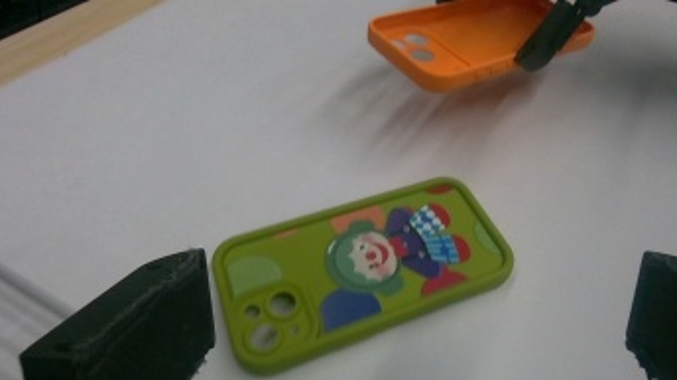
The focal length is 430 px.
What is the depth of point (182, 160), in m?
0.273
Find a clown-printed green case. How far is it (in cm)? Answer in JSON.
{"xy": [325, 278], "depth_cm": 21.7}
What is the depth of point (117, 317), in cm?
6.1
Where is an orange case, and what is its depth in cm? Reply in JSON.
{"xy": [453, 42], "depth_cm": 27.9}
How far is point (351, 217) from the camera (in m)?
0.241
